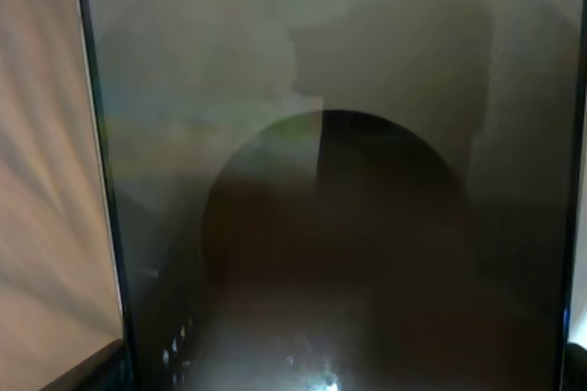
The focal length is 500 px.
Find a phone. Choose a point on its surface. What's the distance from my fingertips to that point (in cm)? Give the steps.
Where the fingertips would meet: pixel (352, 371), depth ~ 9.5 cm
Phone: pixel (339, 62), depth ~ 7.8 cm
Ahead = object depth - fingertip depth = 7.8 - 9.5 = -1.7 cm
Right of the fingertips ~ -0.2 cm
Down from the fingertips ~ -5.4 cm
Total distance = sqrt(ahead**2 + right**2 + down**2) = sqrt((-1.7)**2 + (-0.2)**2 + (-5.4)**2) = 5.7 cm
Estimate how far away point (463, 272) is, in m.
0.086
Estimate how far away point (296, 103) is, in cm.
7.9
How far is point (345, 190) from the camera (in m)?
0.083
